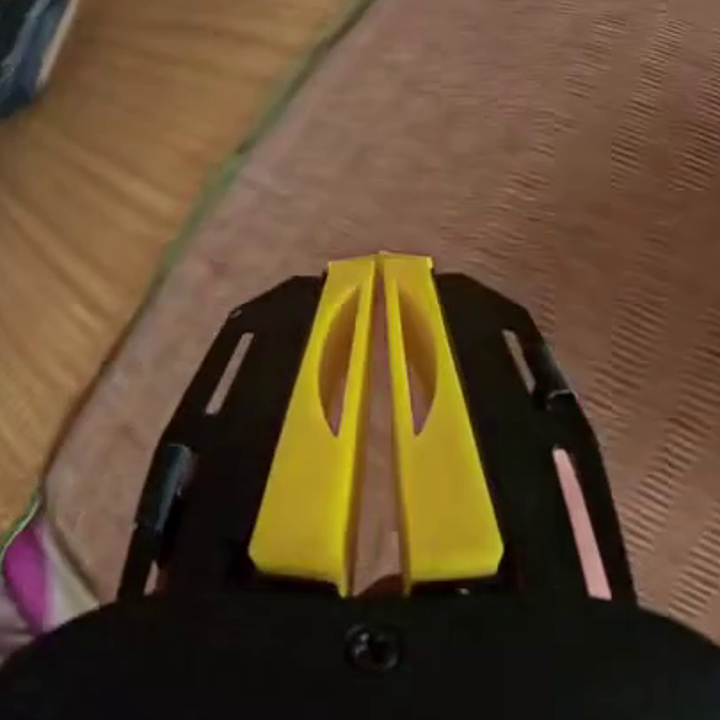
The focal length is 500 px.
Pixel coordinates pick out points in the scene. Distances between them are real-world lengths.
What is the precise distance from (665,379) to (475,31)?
0.411 meters

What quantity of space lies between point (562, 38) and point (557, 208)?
210 mm

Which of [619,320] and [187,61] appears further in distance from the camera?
[187,61]

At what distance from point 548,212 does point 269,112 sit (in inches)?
13.21

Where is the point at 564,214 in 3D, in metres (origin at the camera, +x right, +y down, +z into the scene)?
(0.177, -0.122, 0.397)

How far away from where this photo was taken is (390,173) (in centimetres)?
45.7

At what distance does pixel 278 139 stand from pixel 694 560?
55.9cm

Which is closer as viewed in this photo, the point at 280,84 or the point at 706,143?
the point at 706,143

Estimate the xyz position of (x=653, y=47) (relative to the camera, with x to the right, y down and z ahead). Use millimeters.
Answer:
(304, -310, 391)

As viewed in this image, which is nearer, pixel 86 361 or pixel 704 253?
pixel 704 253

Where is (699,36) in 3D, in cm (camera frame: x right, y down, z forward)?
(36.0, -32.5, 37.4)

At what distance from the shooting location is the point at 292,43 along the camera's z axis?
533mm

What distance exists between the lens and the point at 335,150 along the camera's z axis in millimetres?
483

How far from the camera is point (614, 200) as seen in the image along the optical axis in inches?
15.11

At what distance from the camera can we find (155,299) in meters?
0.517

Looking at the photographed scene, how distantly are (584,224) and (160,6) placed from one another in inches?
29.80

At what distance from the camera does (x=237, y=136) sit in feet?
1.738

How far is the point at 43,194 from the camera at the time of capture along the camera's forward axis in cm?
63.2

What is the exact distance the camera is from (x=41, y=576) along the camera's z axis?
0.503 metres

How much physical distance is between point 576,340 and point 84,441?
50.5 centimetres

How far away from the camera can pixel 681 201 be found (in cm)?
36.3
